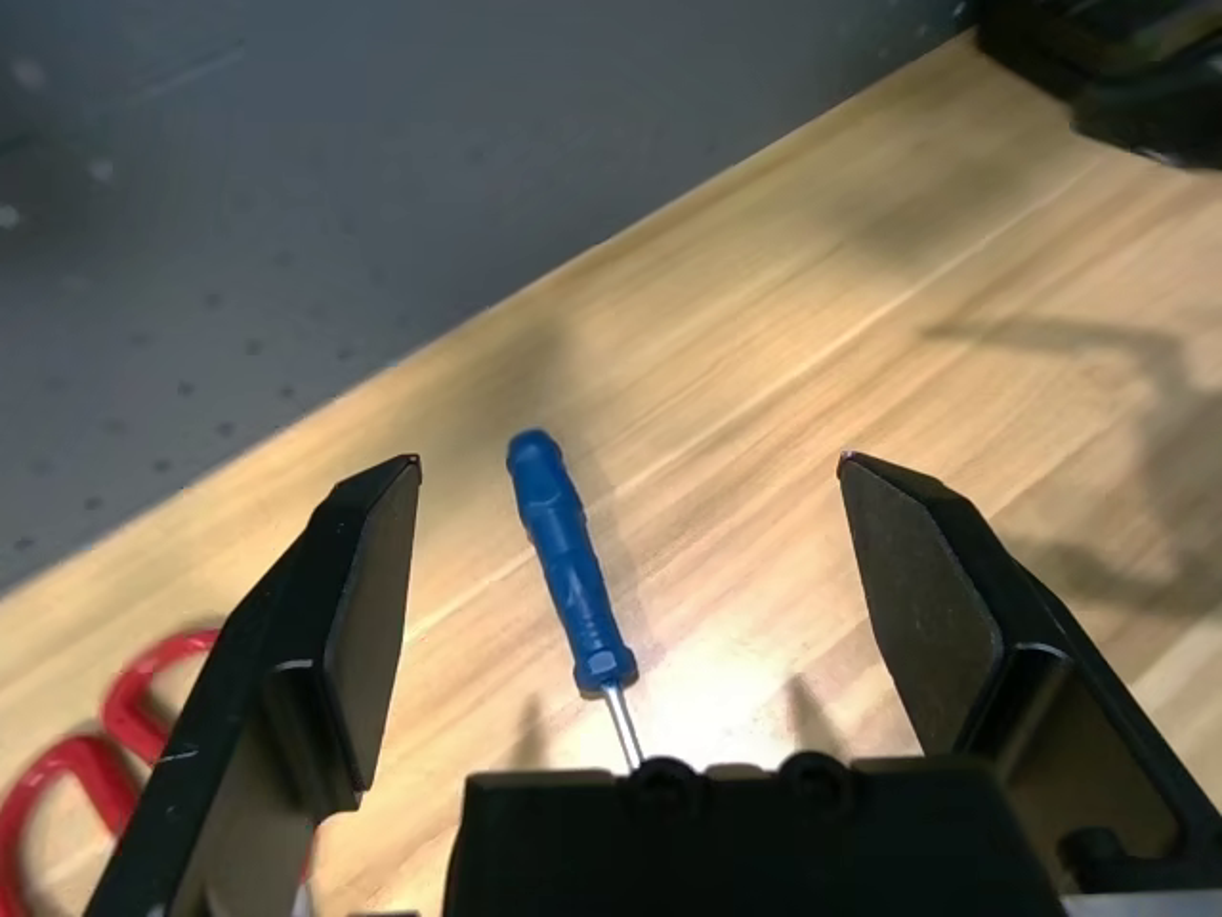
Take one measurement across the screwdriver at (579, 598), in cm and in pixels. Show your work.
True size ≈ 1.6 cm
Endpoints: (556, 606), (605, 590)
Apparent size = √((605 − 556)² + (606 − 590)²) = 52 px
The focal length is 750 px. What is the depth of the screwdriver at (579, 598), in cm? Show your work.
Distance from the camera = focal length × true size ÷ apparent size = 750 × 1.6 ÷ 52 = 23.1 cm
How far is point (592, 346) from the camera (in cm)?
28.9
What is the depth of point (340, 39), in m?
0.189
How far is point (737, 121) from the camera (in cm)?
30.7
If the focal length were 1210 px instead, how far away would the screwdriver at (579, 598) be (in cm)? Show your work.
Distance from the camera = focal length × true size ÷ apparent size = 1210 × 1.6 ÷ 52 = 37.2 cm
